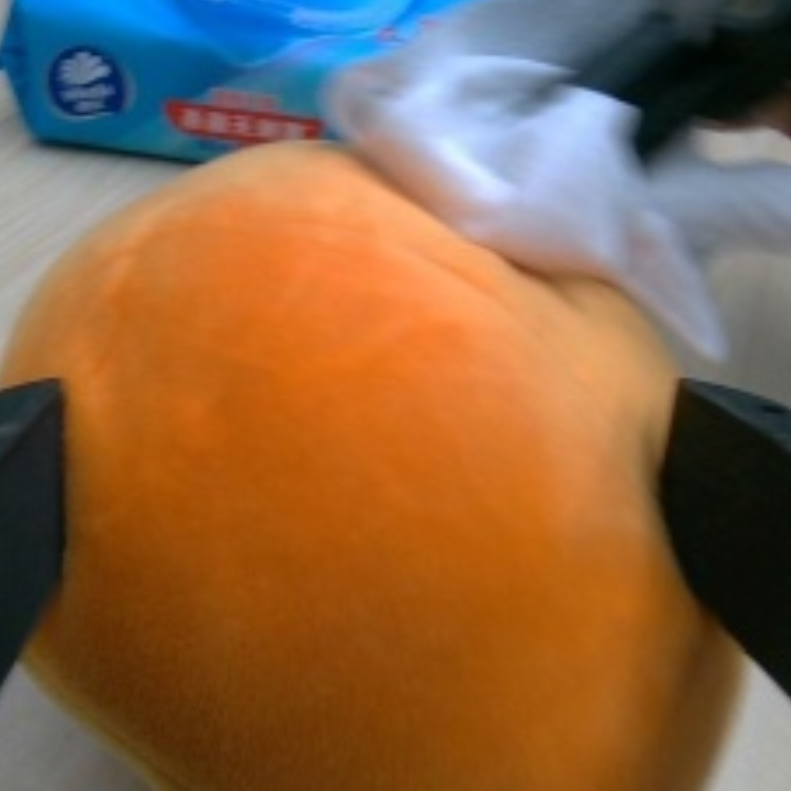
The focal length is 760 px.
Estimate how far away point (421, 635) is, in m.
0.08
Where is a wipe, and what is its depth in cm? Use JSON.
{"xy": [502, 145], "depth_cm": 11.3}
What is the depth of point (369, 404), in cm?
8.6
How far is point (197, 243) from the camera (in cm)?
9.7
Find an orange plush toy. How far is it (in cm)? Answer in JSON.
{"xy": [372, 607], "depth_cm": 8.4}
